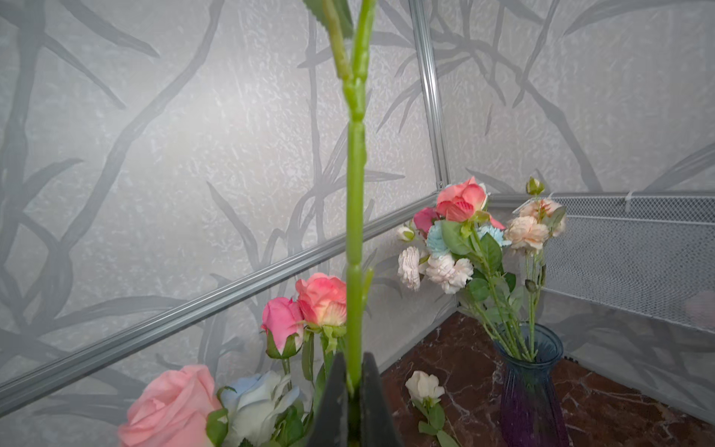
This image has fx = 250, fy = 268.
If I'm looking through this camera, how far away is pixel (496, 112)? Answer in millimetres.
652 millimetres.

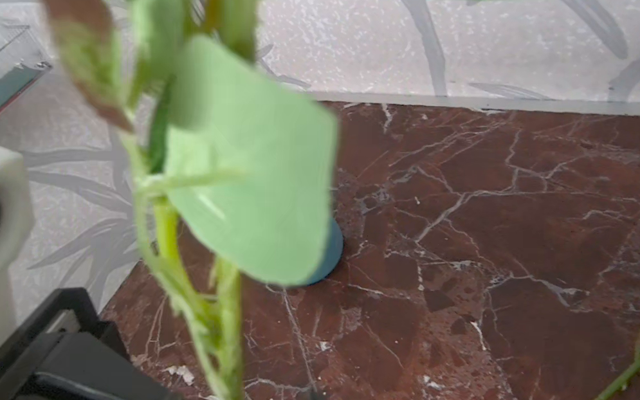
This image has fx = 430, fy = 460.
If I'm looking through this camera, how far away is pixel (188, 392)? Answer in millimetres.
526 millimetres.

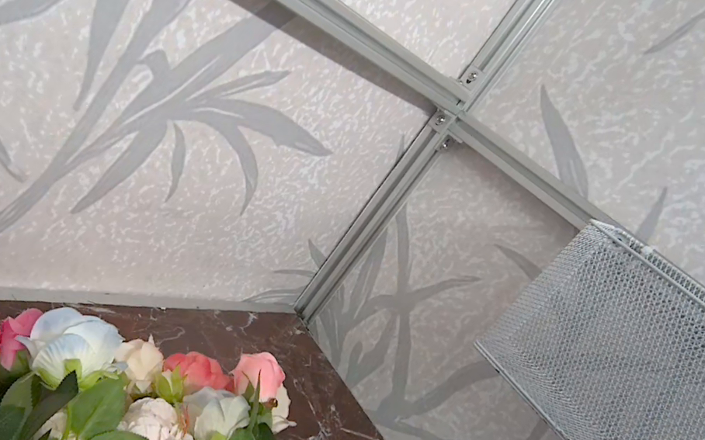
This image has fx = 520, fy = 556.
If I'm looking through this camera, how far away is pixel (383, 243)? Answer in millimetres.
892 millimetres.

